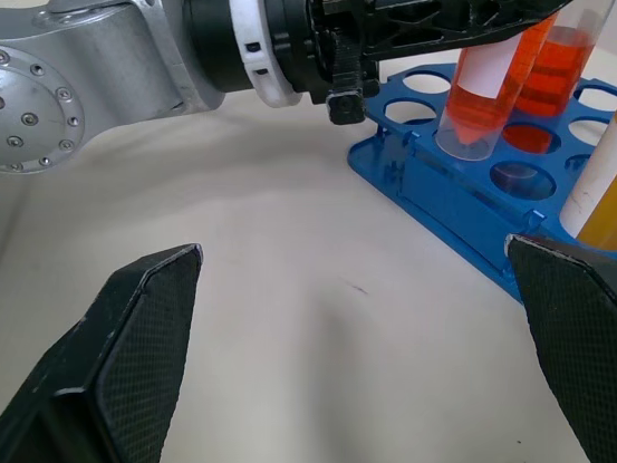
The distance from the camera to the point at column 179, row 61 is 16.4 cm.
The estimated depth of the point at column 182, row 291 from the camera is 8.9 cm.
The range from the camera to the point at column 388, row 278 is 20.3 cm.
The camera is separated from the point at column 536, row 203 by 18.0 cm.
The distance from the camera to the point at column 304, row 358 is 17.2 cm.
Seen from the camera, the point at column 306, row 49 lies at a depth of 15.4 cm.
From the viewpoint of this photo, the point at column 470, row 318 is 18.8 cm away.
